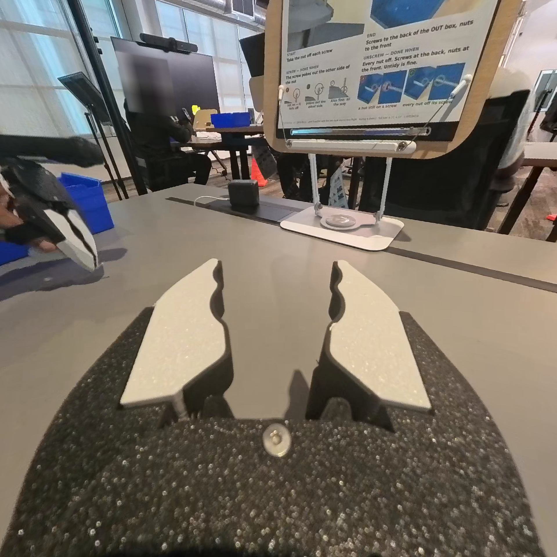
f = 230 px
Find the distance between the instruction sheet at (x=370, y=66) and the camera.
Roughly 33.0 centimetres.

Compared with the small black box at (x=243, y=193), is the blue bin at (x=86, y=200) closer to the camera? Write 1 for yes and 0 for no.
1

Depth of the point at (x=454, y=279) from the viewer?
Roughly 32.8 centimetres.

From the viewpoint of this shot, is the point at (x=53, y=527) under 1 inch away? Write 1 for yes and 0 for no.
0

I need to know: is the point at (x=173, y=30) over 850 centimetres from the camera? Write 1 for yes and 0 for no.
0

